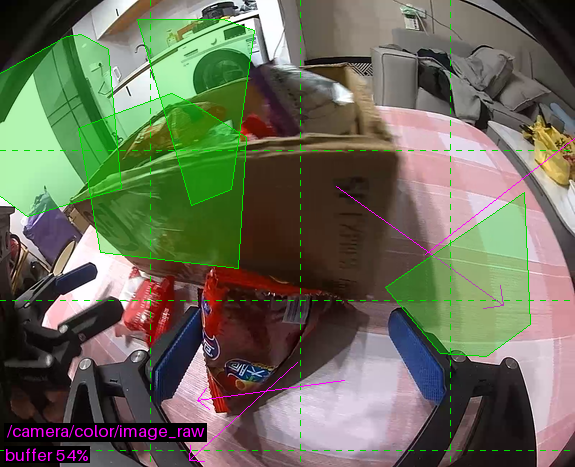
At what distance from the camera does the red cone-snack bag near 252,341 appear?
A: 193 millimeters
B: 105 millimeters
B
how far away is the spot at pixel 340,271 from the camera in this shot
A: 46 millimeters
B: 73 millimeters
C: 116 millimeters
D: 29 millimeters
C
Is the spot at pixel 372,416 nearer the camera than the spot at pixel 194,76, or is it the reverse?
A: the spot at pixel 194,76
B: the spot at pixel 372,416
B
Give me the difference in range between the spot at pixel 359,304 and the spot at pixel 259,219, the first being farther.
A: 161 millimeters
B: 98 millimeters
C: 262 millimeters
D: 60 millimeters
D
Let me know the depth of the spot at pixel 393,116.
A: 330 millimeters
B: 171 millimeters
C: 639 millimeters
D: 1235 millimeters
A
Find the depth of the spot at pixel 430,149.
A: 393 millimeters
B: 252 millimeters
B
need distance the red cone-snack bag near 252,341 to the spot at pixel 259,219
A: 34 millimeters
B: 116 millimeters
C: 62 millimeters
C
